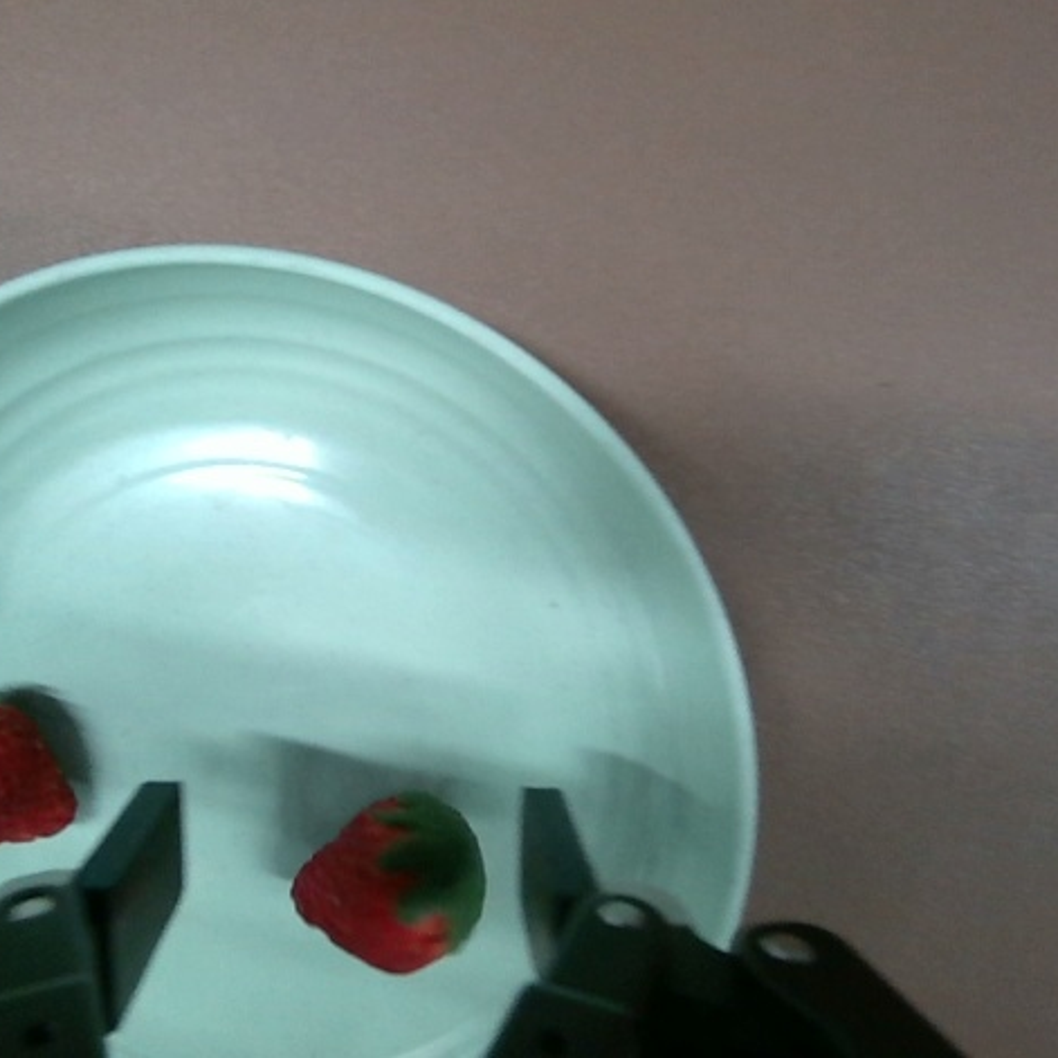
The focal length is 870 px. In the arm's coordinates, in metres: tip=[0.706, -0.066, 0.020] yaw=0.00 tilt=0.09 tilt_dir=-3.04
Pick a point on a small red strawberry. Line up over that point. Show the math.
Small red strawberry: at (394, 888)
Where the gripper would land: (349, 857)
Error right in the picture ~ 0.009 m
Error up in the picture ~ -0.002 m
Picture right, in the arm's axes = (cos(yaw), sin(yaw)) = (cos(0.00), sin(0.00)) = (1.000, 0.000)
Picture up, in the arm's axes = (-sin(yaw), cos(yaw)) = (0.000, 1.000)
Move = error right * picture right + error up * picture up = 0.009 * (1.000, 0.000) + (-0.002) * (0.000, 1.000) = (0.009, -0.002) m
New position = tip + move = (0.706, -0.066) + (0.009, -0.002) = (0.715, -0.068) m
Length of the move = sqrt(0.009**2 + (-0.002)**2) = 0.009 m
Lined up already (within 0.02 m)? 0.009 < 0.02, so yes
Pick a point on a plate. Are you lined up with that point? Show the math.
Plate: at (320, 558)
Where the gripper would land: (349, 857)
Error right in the picture ~ -0.007 m
Error up in the picture ~ 0.054 m
Picture right, in the arm's axes = (cos(yaw), sin(yaw)) = (cos(0.00), sin(0.00)) = (1.000, 0.000)
Picture up, in the arm's axes = (-sin(yaw), cos(yaw)) = (0.000, 1.000)
Move = error right * picture right + error up * picture up = -0.007 * (1.000, 0.000) + 0.054 * (0.000, 1.000) = (-0.007, 0.054) m
New position = tip + move = (0.706, -0.066) + (-0.007, 0.054) = (0.699, -0.012) m
Length of the move = sqrt((-0.007)**2 + 0.054**2) = 0.054 m
Lined up (within 0.02 m)? 0.054 >= 0.02, so no
